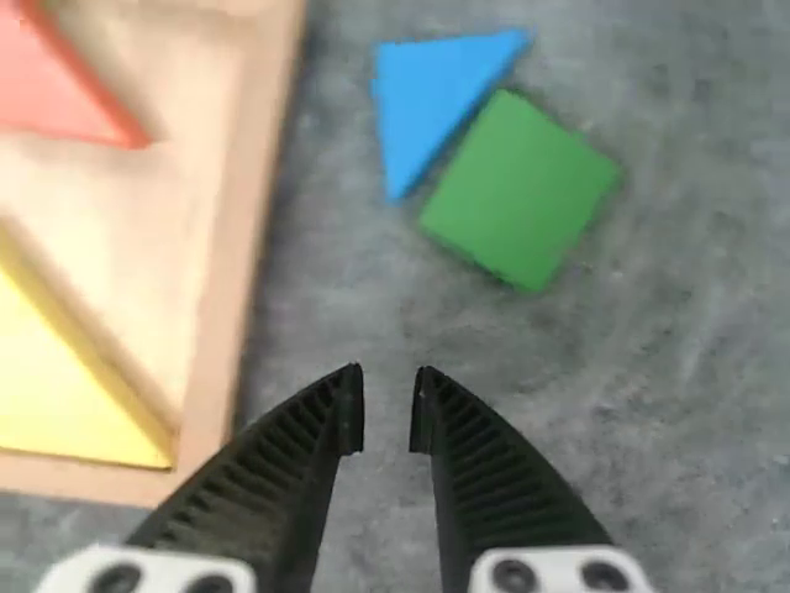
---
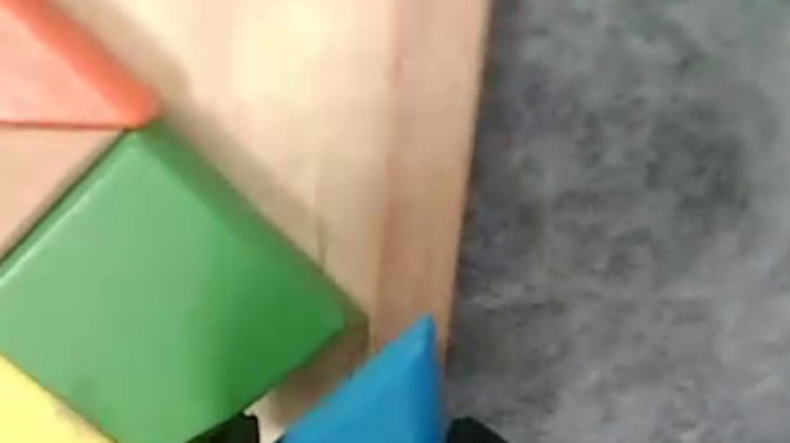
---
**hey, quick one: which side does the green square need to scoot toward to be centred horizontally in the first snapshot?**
Left

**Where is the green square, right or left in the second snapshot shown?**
Left

